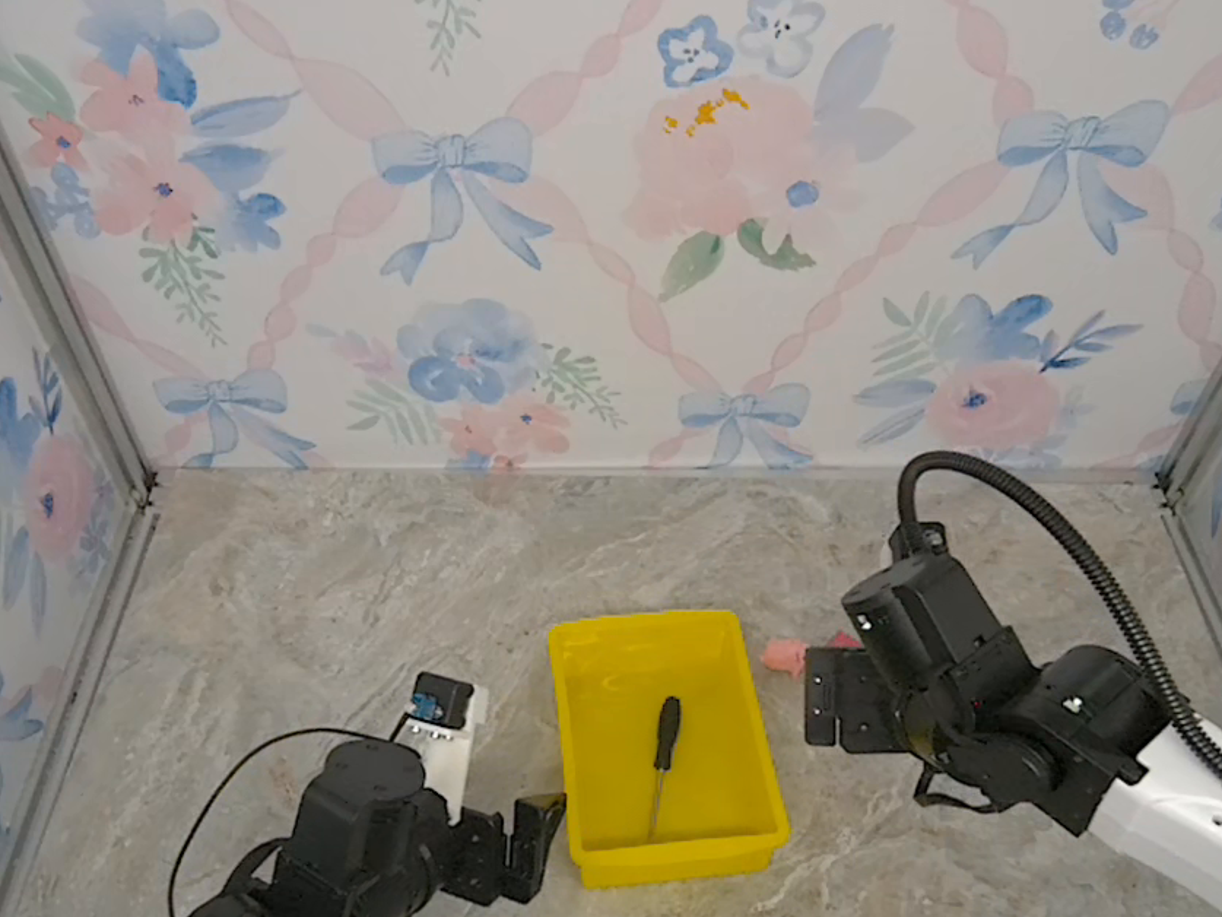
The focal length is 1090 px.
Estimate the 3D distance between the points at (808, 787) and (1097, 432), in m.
0.56
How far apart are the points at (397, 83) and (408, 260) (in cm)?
17.0
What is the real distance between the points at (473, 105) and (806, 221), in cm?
32.2
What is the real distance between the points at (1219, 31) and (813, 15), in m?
0.33
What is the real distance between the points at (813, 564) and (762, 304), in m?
0.27
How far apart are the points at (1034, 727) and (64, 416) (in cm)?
99.2
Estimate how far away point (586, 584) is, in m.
1.13
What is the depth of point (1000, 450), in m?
1.24
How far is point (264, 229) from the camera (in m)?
1.03
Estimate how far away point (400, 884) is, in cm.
65.0
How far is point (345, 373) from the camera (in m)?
1.16
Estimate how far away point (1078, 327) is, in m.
1.12
